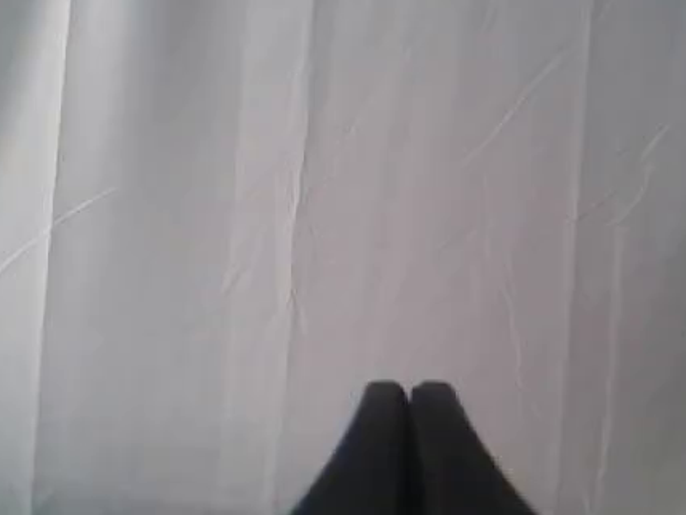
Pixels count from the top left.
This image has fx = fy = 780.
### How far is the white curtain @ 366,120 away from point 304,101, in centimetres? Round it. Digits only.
7

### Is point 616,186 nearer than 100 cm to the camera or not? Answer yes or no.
yes

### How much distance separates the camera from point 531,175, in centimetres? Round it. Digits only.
74

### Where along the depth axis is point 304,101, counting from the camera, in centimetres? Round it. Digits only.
78

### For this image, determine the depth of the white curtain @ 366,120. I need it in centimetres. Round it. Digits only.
77

